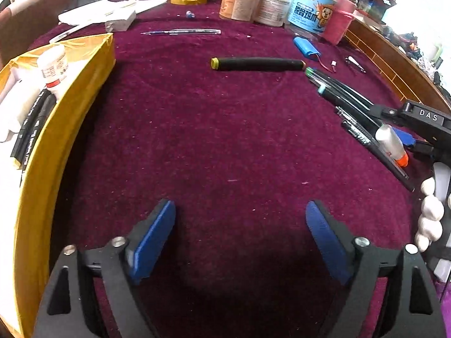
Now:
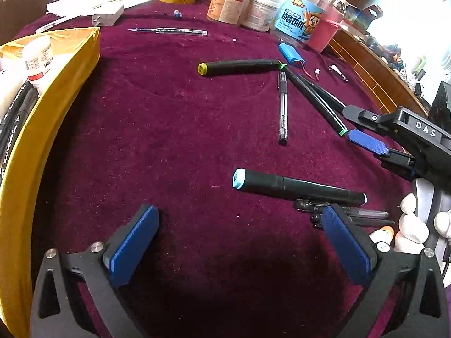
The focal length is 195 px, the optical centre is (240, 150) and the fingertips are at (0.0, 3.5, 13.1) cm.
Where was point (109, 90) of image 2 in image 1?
[125, 92]
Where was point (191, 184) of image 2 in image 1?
[208, 179]
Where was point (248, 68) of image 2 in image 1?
[262, 64]
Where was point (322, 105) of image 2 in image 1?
[339, 98]
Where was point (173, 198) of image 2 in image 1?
[189, 194]
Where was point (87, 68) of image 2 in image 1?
[103, 72]
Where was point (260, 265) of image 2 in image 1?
[274, 260]
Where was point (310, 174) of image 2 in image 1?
[328, 166]
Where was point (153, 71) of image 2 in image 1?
[168, 72]
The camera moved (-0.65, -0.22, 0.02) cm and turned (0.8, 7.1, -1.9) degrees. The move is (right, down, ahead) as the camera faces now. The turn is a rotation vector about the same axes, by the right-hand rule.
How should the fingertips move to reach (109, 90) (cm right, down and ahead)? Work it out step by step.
Same point in image 1: (125, 92)
Lens distortion: too large to triangulate
Depth ≈ 15.1 cm
Right of the camera ≈ -12.7 cm
Down from the camera ≈ -5.8 cm
Offset = (right, down, depth) - fingertips = (-12.7, -5.8, 15.1) - (0.0, 3.5, 13.1) = (-12.7, -9.3, 2.0) cm
Between the fingers? no
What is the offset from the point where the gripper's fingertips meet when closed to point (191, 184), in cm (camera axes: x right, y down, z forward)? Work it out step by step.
Same point in image 1: (208, 179)
Lens distortion: too large to triangulate
Depth ≈ 13.1 cm
Right of the camera ≈ -3.4 cm
Down from the camera ≈ 2.4 cm
Offset = (right, down, depth) - fingertips = (-3.4, 2.4, 13.1) - (0.0, 3.5, 13.1) = (-3.4, -1.1, 0.0) cm
Between the fingers? maybe
